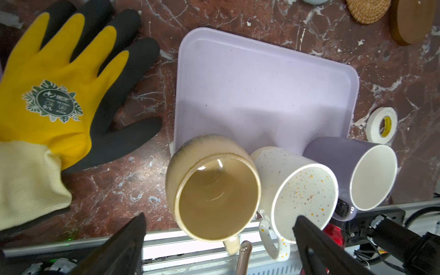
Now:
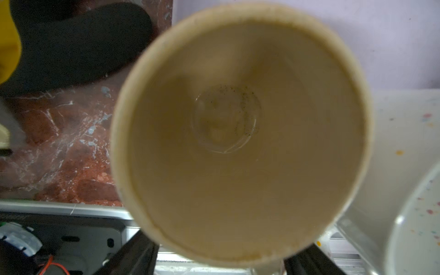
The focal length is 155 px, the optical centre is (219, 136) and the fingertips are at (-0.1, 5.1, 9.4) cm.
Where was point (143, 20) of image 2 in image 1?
[157, 125]
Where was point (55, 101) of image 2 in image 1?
[98, 170]
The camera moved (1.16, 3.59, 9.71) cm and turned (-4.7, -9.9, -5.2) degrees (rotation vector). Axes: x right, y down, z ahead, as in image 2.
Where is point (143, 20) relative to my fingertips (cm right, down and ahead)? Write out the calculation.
Same point in image 1: (157, 125)
Lens distortion: small, but non-square pixels can throw off triangulation
Estimated depth ≈ 10.5 cm
Right of the camera ≈ -5.1 cm
Down from the camera ≈ -7.4 cm
From the fingertips = (right, down, depth) − fingertips = (-5.1, -7.4, 10.5) − (-0.1, 5.1, 9.4) = (-5.0, -12.5, 1.1) cm
If I closed now, would that point be between the fingertips? no
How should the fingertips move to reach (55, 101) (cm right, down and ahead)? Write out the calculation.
Same point in image 1: (98, 170)
Lens distortion: small
With the camera's turn undone = (98, 170) rotated by (4.7, 9.9, 5.2) degrees = (136, 145)
Shift in x = 136 − 55 = 81 px
Pixels from centre = 136 − 219 = -83 px
Depth = (focal length × move right − pixels from centre × move ahead) ÷ shift = (155 × 1.16 − (-83) × 9.71) ÷ 81 = (179.8 − (-805.93)) ÷ 81 = 985.73 ÷ 81 = 12.2 cm
Right of the camera ≈ -12.9 cm
Down from the camera ≈ -2.6 cm
From the fingertips = (right, down, depth) − fingertips = (-12.9, -2.6, 12.2) − (-0.1, 5.1, 9.4) = (-12.8, -7.7, 2.8) cm
If I closed now, would that point be between the fingertips? no
